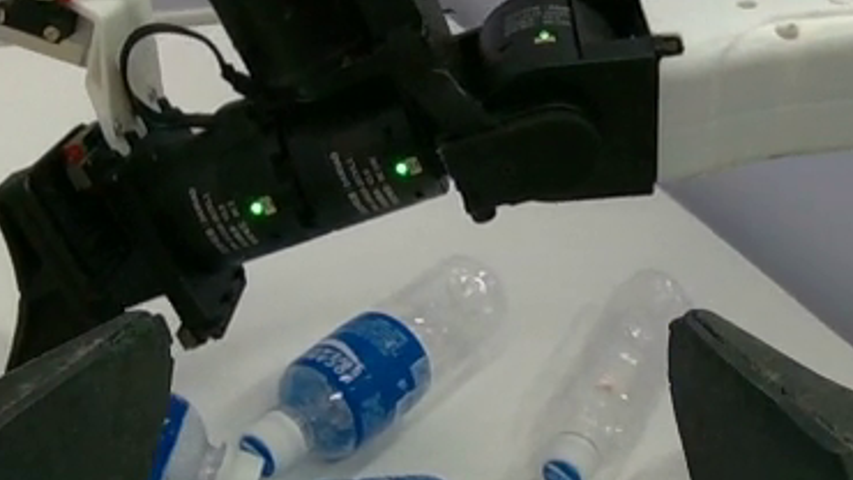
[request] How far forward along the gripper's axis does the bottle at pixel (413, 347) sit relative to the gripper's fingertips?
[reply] about 19.6 centimeters
